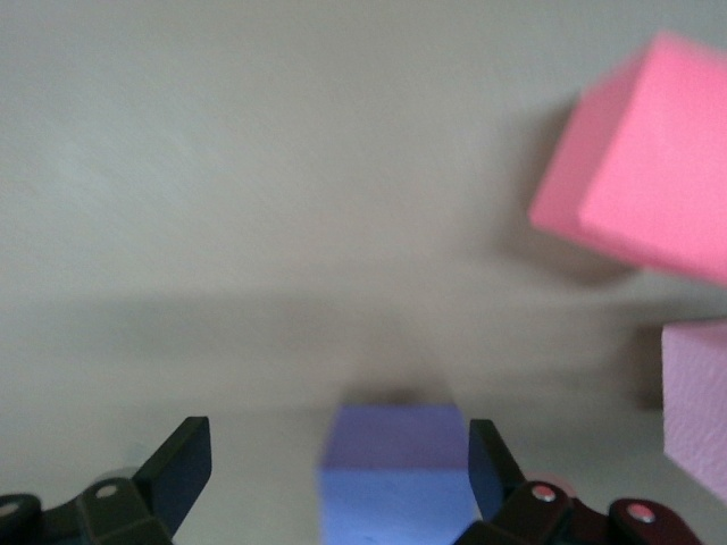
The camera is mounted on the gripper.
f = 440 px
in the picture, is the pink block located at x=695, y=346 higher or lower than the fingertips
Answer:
Higher
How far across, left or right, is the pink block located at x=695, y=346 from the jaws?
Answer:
Right by 14.3cm
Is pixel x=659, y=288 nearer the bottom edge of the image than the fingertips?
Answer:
No
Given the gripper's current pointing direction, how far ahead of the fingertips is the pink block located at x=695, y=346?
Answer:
~1.5cm
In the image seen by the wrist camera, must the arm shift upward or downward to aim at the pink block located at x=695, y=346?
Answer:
Up
